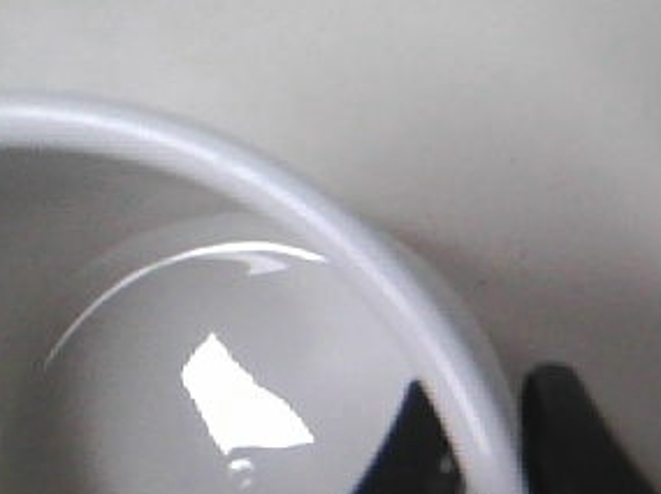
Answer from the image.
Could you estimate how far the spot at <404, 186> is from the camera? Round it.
Around 20 cm.
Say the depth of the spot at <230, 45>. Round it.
Around 21 cm.
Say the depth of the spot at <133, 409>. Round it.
Around 19 cm.
